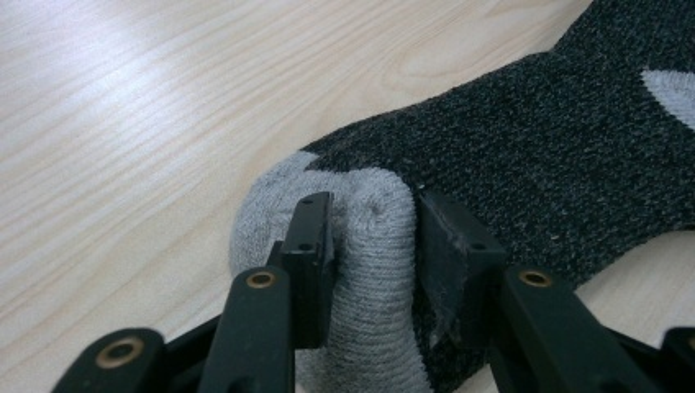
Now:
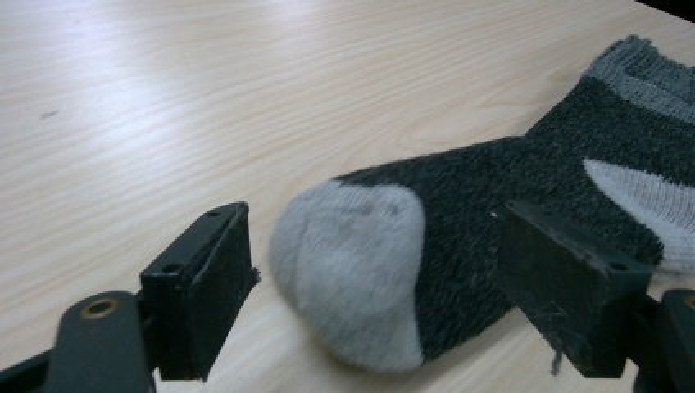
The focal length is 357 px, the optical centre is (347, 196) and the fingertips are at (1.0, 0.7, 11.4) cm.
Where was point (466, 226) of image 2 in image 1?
[479, 199]
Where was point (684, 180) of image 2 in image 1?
out of view
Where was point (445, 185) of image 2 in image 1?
[445, 148]
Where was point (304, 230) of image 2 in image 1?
[267, 236]
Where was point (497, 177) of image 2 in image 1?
[519, 118]
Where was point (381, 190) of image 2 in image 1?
[356, 178]
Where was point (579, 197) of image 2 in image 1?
[639, 129]
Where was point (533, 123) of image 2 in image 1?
[564, 29]
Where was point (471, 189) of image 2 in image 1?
[483, 143]
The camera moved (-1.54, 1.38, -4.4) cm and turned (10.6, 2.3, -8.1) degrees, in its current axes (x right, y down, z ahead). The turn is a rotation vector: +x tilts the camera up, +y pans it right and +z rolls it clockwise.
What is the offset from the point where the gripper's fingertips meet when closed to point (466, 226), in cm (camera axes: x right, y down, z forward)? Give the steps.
Match in image 1: (479, 199)
Lens distortion: small
With the camera's turn undone = (479, 199) rotated by (-10.6, -2.3, 8.1) degrees = (459, 283)
Parallax in y = 283 - 226 = 57 px
Pixels from centre = 283 - 196 = 87 px
Depth = (focal length · move down - pixels from centre · move ahead) / parallax = (357 · 1.38 - 87 · (-4.4)) / 57 = (492.66 - (-382.8)) / 57 = 875.46 / 57 = 15.4 cm
Right of the camera = (x - centre x) · depth / focal length = (466 - 347) · 15.4 / 357 = 5.1 cm
Down from the camera = (y - centre y) · depth / focal length = (226 - 196) · 15.4 / 357 = 1.3 cm
Offset = (right, down, depth) - fingertips = (5.1, 1.3, 15.4) - (1.0, 0.7, 11.4) = (4.1, 0.6, 4.0) cm
Between the fingers? no
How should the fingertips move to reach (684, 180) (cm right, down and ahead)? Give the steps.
Match in image 1: out of view, so can't triangulate
Depth ≈ 18.0 cm
Right of the camera = (x - centre x) · depth / focal length = (684 - 347) · 18.0 / 357 = 17.0 cm
Down from the camera = (y - centre y) · depth / focal length = (180 - 196) · 18.0 / 357 = -0.8 cm
Offset = (right, down, depth) - fingertips = (17.0, -0.8, 18.0) - (1.0, 0.7, 11.4) = (16.0, -1.5, 6.6) cm
Between the fingers? no
